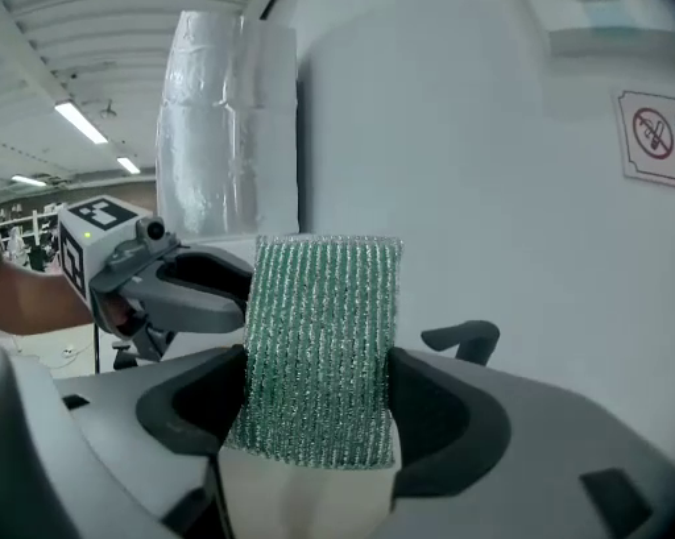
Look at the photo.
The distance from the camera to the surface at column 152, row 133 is 188 centimetres.
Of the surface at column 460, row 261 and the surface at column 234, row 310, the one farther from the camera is the surface at column 460, row 261.
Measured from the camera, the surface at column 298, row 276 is 10 centimetres away.
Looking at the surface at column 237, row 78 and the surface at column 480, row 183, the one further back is the surface at column 237, row 78.
